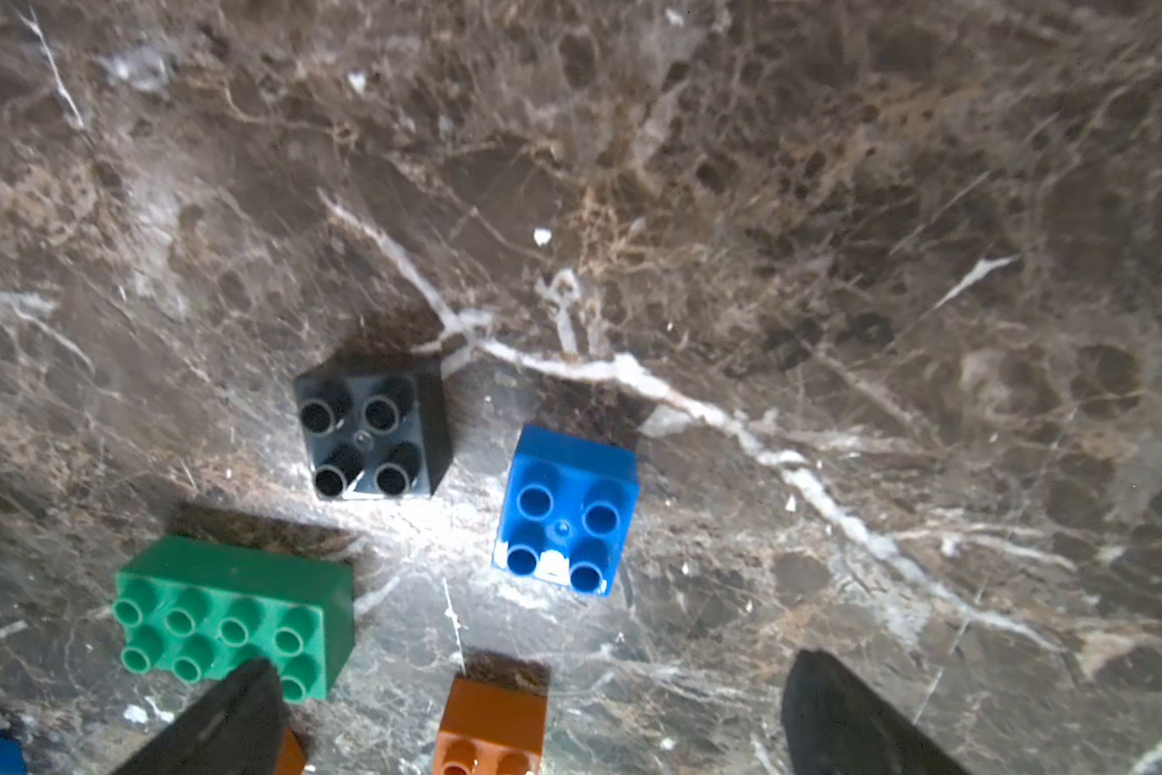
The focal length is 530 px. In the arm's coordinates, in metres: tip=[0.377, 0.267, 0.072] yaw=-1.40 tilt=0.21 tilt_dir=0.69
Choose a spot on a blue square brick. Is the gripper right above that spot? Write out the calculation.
Blue square brick: pixel (572, 482)
Spot straight below the gripper: (557, 553)
Gap right in the picture ≈ 0.003 m
Gap up in the picture ≈ 0.018 m
Picture right, in the arm's axes = (cos(yaw), sin(yaw)) = (cos(-1.40), sin(-1.40)) = (0.170, -0.985)
Picture up, in the arm's axes = (-sin(yaw), cos(yaw)) = (0.985, 0.170)
Move = gap right × picture right + gap up × picture up = 0.003 × (0.170, -0.985) + 0.018 × (0.985, 0.170) = (0.018, 0.000) m
Target = tip + move = (0.377, 0.267) + (0.018, 0.000) = (0.395, 0.267) m
Length of the move = √(0.018² + 0.000²) = 0.018 m
Lined up (within 0.02 m)? 0.018 < 0.02, so yes
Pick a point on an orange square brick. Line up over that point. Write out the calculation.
Orange square brick: pixel (488, 747)
Spot straight below the gripper: (557, 553)
Gap right in the picture ≈ -0.021 m
Gap up in the picture ≈ -0.066 m
Picture right, in the arm's axes = (cos(yaw), sin(yaw)) = (cos(-1.40), sin(-1.40)) = (0.170, -0.985)
Picture up, in the arm's axes = (-sin(yaw), cos(yaw)) = (0.985, 0.170)
Move = gap right × picture right + gap up × picture up = -0.021 × (0.170, -0.985) + (-0.066) × (0.985, 0.170) = (-0.069, 0.009) m
Target = tip + move = (0.377, 0.267) + (-0.069, 0.009) = (0.308, 0.276) m
Length of the move = √((-0.069)² + 0.009²) = 0.070 m
Lined up before moving (within 0.02 m)? 0.070 ≥ 0.02, so no
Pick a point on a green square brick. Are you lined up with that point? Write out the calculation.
Green square brick: pixel (212, 606)
Spot straight below the gripper: (557, 553)
Gap right in the picture ≈ -0.101 m
Gap up in the picture ≈ -0.026 m
Picture right, in the arm's axes = (cos(yaw), sin(yaw)) = (cos(-1.40), sin(-1.40)) = (0.170, -0.985)
Picture up, in the arm's axes = (-sin(yaw), cos(yaw)) = (0.985, 0.170)
Move = gap right × picture right + gap up × picture up = -0.101 × (0.170, -0.985) + (-0.026) × (0.985, 0.170) = (-0.043, 0.095) m
Target = tip + move = (0.377, 0.267) + (-0.043, 0.095) = (0.334, 0.362) m
Length of the move = √((-0.043)² + 0.095²) = 0.104 m
Lined up (within 0.02 m)? 0.104 ≥ 0.02, so no
